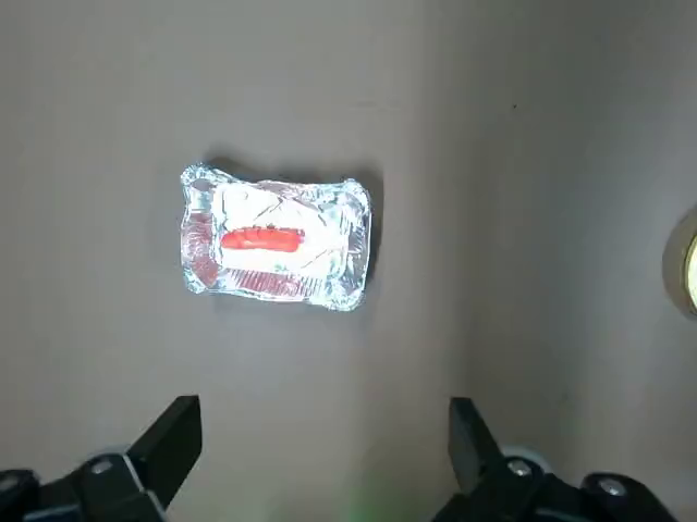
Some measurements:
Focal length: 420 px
<question>What's the range from the camera to pixel (545, 387) (inches)?</question>
<answer>22.5 inches.</answer>
<question>How much more remote from the camera is pixel (604, 249) than pixel (577, 505) (inches)?</question>
<answer>17.2 inches.</answer>
<question>Compute the depth of the aluminum foil pan at pixel (277, 239) in camera coordinates. Give it in inches.</question>
<answer>20.6 inches.</answer>
<question>What's the 3D distance the aluminum foil pan at pixel (277, 239) to pixel (248, 207) (inches)?</question>
<answer>2.1 inches.</answer>
